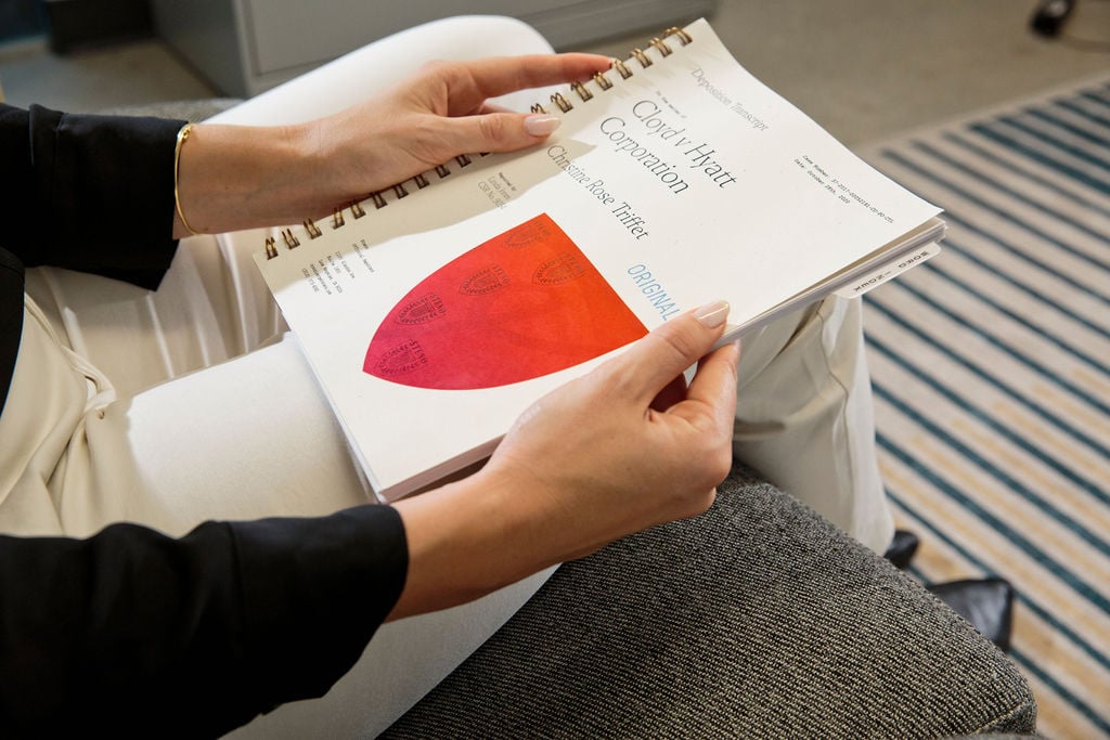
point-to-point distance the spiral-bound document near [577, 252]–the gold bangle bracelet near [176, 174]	25 cm
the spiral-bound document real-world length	30 cm
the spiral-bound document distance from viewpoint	82 cm
